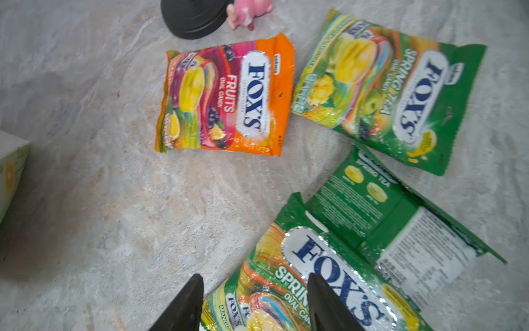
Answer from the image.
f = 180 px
Operator: Assuming x increases rightward, does the Spring Tea packet near (384, 85) have a larger x-coordinate than the image's centre pixel?
Options: yes | no
Robot: yes
Operator: Scrolling through this picture from its lower end, which of the candy packet near (410, 240) or the Spring Tea packet near (384, 85) do you come across first?
Options: the Spring Tea packet | the candy packet
Robot: the candy packet
Operator: A curtain is raised over the photo from its bottom edge. Which of the candy packet near (410, 240) or the Spring Tea packet near (384, 85) gets covered first?
Options: the candy packet | the Spring Tea packet
Robot: the candy packet
